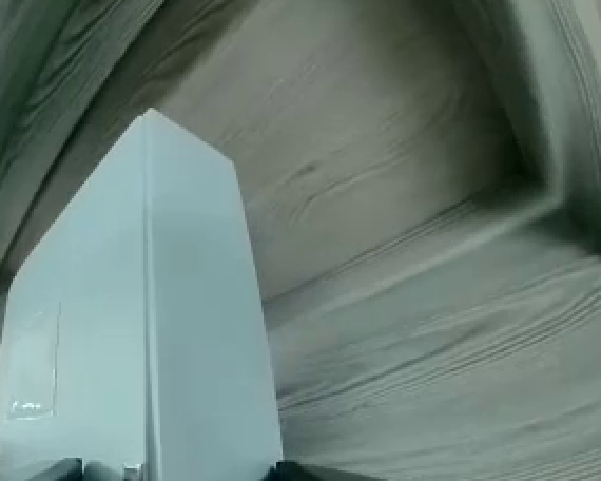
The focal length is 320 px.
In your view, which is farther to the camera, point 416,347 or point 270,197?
point 270,197

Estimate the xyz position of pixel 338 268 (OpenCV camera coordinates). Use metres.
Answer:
(0.040, 0.029, 0.350)

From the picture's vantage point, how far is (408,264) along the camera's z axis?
29.9 centimetres

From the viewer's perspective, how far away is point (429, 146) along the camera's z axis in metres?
0.288

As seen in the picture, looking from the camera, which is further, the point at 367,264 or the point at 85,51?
the point at 367,264

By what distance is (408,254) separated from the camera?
0.309m

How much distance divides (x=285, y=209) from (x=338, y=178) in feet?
0.184

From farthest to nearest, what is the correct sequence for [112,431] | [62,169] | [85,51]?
[62,169] → [85,51] → [112,431]

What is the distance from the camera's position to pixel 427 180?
0.996 ft

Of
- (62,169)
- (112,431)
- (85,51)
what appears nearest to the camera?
(112,431)

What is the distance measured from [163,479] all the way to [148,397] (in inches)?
0.96

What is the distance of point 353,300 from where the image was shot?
30.4 cm

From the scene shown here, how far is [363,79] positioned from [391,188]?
0.096 meters

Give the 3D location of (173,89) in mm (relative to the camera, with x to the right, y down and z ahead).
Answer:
(-95, -130, 249)

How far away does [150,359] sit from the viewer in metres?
0.082

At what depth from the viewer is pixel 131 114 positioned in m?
0.255

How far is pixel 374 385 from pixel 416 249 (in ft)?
0.434

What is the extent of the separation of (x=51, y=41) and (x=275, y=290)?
1.069 ft

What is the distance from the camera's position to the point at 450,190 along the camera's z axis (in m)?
0.309

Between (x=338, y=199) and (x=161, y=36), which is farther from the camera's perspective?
(x=338, y=199)

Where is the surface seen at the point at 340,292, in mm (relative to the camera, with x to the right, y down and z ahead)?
(40, 49, 322)

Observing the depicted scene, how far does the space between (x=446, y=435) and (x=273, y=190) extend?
234mm

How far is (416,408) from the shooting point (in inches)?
7.75
